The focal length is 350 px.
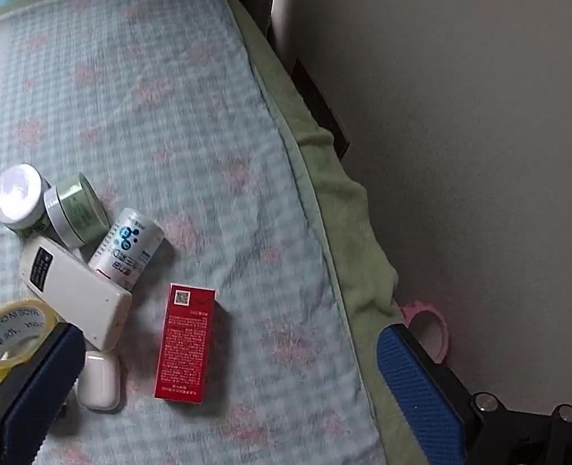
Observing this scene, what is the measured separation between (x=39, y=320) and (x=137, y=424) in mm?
135

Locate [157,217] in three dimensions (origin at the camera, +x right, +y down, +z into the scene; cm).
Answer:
(-13.5, -1.6, 35.1)

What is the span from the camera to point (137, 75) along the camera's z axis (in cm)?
40.8

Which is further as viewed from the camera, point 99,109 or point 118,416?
point 99,109

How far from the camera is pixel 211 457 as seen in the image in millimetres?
269

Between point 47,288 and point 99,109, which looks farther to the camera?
point 99,109

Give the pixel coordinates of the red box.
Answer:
(186, 343)

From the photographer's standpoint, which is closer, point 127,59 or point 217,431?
point 217,431

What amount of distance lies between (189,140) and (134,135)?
70 mm

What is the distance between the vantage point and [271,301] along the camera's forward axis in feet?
1.054

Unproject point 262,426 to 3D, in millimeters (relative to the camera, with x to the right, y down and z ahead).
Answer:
(-15, 174, 278)

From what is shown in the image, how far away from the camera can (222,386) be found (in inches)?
11.54

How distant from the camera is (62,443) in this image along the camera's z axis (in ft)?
0.806

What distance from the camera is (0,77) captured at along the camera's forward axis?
1.107ft

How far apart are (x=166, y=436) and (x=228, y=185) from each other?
0.264m

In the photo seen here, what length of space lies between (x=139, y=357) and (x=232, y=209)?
17.6 cm

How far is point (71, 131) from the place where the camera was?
0.357 m

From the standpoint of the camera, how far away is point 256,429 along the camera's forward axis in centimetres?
27.8
